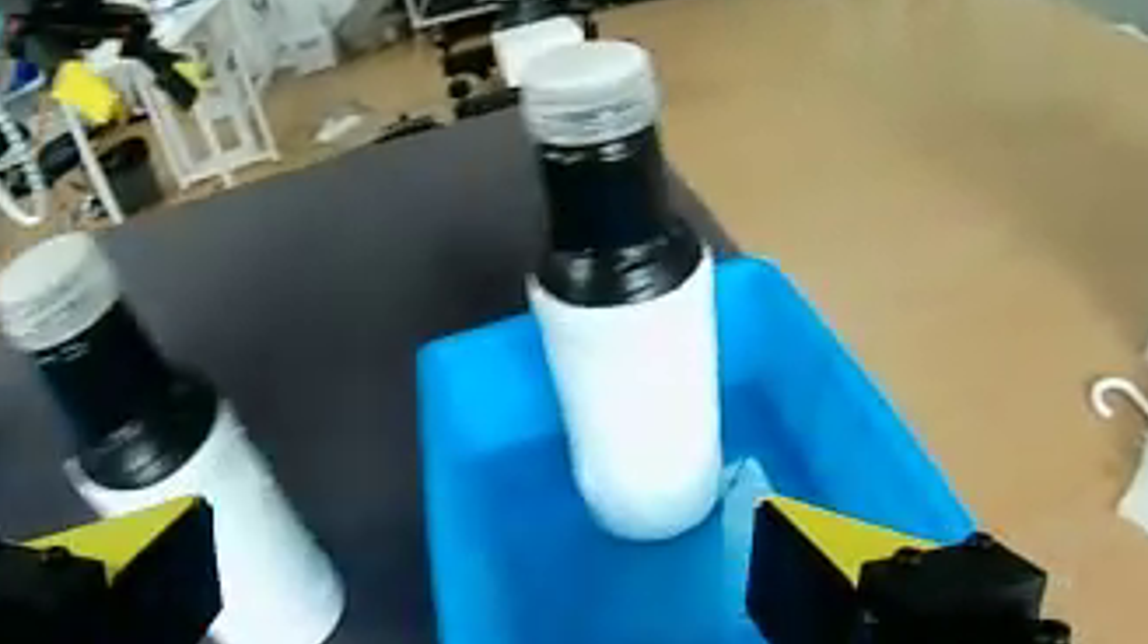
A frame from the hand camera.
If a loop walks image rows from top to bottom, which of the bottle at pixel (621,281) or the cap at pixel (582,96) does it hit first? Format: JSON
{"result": "the cap"}
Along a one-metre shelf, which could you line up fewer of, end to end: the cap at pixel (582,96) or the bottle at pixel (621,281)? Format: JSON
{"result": "the bottle"}
